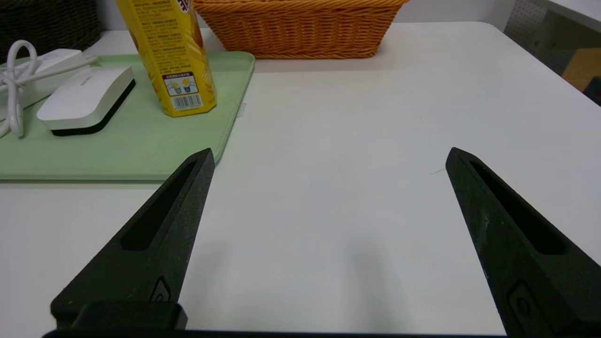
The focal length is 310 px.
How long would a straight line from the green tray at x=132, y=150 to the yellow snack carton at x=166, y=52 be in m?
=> around 0.102 meters
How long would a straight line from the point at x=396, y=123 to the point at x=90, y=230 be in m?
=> around 0.291 meters
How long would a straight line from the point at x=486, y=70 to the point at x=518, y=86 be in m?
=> around 0.051 meters
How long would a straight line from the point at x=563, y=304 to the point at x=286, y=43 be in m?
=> around 0.433 meters
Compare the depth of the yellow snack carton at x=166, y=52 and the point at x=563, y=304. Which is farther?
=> the yellow snack carton at x=166, y=52
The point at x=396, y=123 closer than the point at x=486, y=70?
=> yep
